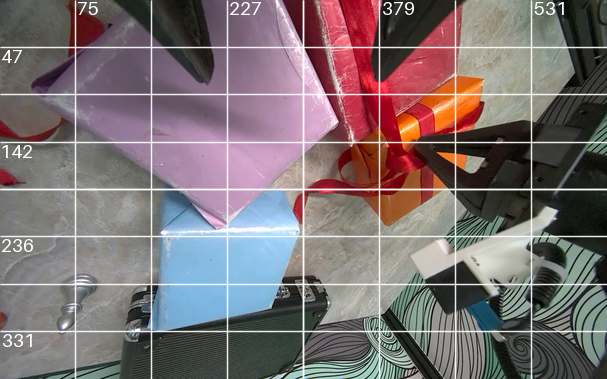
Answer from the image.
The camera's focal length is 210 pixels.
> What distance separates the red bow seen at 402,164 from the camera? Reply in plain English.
Roughly 213 mm from the viewpoint.
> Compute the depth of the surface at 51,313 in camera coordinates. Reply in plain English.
Depth: 264 mm.
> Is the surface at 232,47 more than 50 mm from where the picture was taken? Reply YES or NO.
YES
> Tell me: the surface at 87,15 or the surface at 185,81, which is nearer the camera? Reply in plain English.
That's the surface at 185,81.
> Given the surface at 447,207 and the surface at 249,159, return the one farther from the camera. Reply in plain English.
That would be the surface at 447,207.
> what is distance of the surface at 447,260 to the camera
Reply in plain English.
162 mm.
